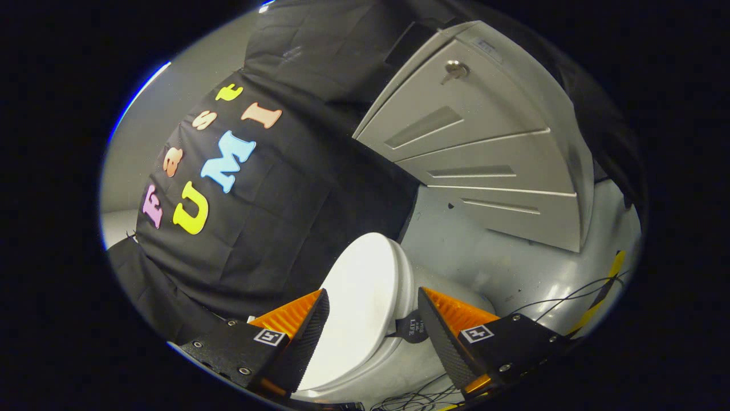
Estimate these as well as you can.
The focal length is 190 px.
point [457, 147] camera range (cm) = 23.5
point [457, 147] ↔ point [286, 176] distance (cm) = 96.8
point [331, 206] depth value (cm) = 108.7
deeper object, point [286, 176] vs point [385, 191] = point [385, 191]
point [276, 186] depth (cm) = 95.1
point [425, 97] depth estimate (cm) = 16.2
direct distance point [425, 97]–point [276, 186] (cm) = 99.0
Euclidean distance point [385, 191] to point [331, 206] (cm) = 37.6
